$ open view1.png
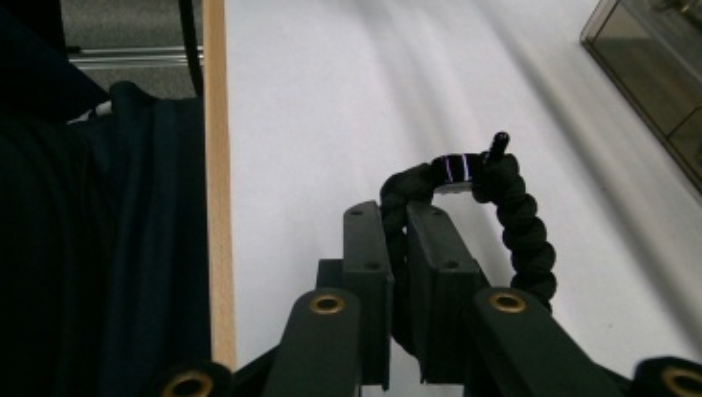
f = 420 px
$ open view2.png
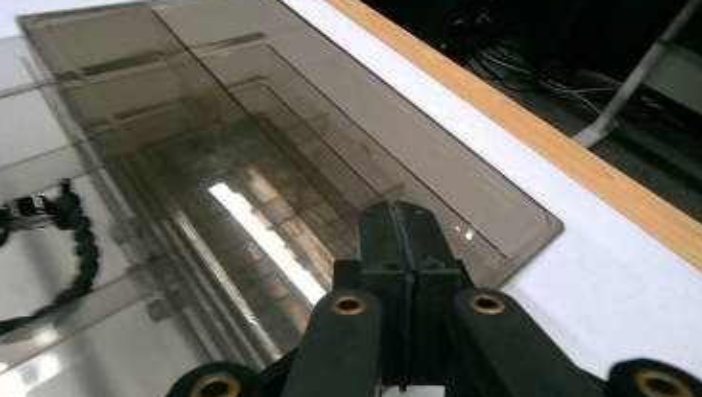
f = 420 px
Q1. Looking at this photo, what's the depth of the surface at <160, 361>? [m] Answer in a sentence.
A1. I'd estimate 0.206 m.

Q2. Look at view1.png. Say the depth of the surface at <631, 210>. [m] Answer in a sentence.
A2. That's 0.167 m.

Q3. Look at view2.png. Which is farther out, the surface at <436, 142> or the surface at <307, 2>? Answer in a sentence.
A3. That would be the surface at <307, 2>.

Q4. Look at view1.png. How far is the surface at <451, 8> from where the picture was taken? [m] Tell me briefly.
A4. Close to 0.247 m.

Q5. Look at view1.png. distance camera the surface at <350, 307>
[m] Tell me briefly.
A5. Roughly 0.069 m.

